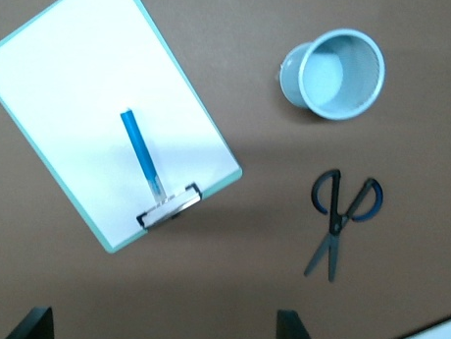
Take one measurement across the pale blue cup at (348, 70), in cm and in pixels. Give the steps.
True size: about 11.0 cm
Endpoints: (287, 98), (381, 56)
Size in pixels = sqrt((381 - 287)^2 + (98 - 56)^2) = 103 px
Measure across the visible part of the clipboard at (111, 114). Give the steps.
True size: about 22.3 cm
Endpoints: (43, 162), (179, 67)
Size in pixels = sqrt((179 - 43)^2 + (162 - 67)^2) = 166 px
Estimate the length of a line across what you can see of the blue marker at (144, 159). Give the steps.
True size: about 13.0 cm
Endpoints: (125, 111), (161, 202)
Size in pixels = sqrt((161 - 125)^2 + (202 - 111)^2) = 98 px
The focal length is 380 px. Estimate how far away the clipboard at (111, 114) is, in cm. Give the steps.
Distance from the camera = focal length * true size / size in pixels = 380 * 22.3 / 166 = 51.0 cm
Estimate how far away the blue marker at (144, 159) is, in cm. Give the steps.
Distance from the camera = focal length * true size / size in pixels = 380 * 13.0 / 98 = 50.4 cm
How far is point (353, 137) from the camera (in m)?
0.51
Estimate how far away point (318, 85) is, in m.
0.48
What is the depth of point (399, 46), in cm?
47.9
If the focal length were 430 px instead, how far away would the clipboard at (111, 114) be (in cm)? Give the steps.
Distance from the camera = focal length * true size / size in pixels = 430 * 22.3 / 166 = 57.8 cm
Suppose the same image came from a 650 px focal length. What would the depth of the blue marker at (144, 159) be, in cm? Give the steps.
Distance from the camera = focal length * true size / size in pixels = 650 * 13.0 / 98 = 86.2 cm
